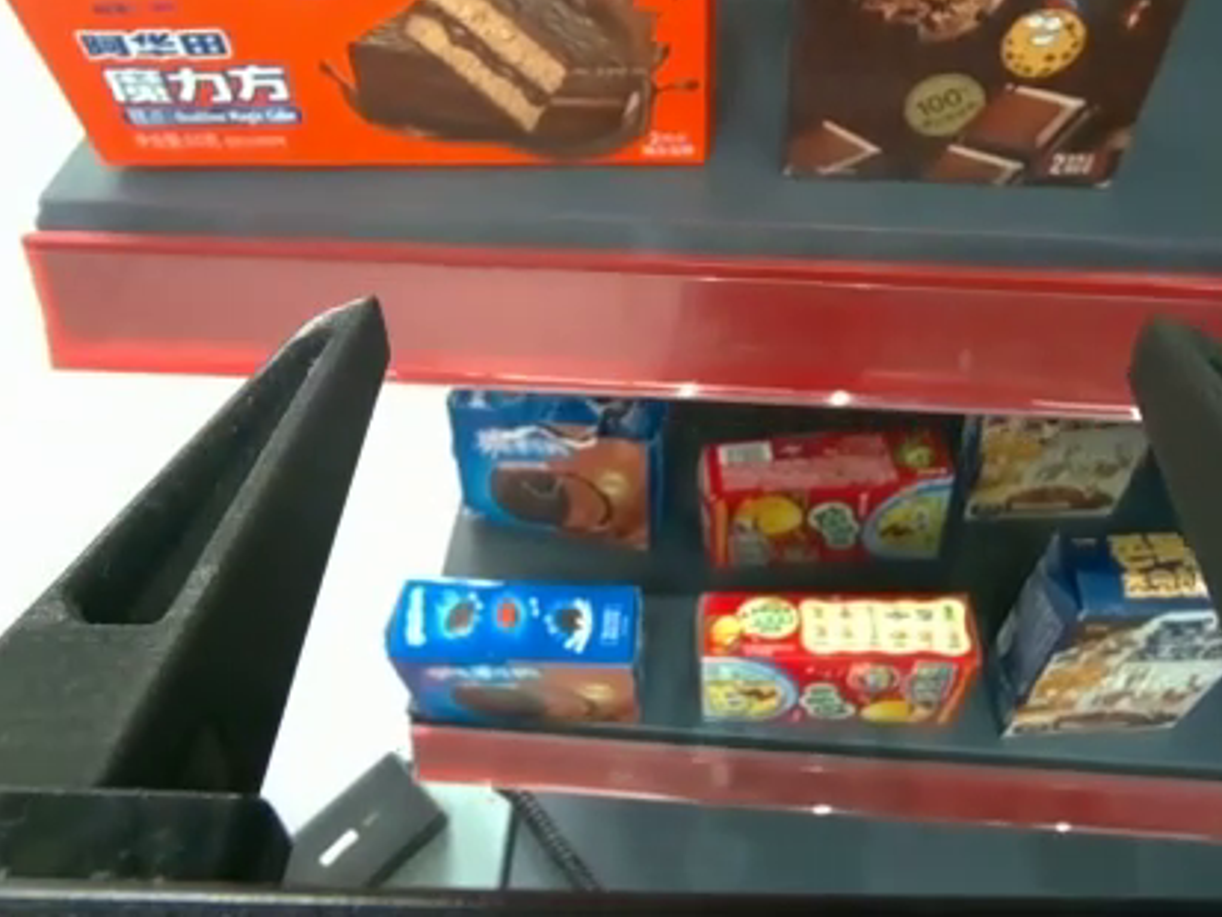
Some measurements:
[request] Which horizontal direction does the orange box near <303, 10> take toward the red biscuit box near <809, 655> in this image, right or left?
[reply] Right.
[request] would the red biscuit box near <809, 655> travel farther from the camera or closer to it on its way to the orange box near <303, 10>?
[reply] Closer.
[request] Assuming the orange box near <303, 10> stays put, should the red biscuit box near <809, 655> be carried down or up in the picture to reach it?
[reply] Up.
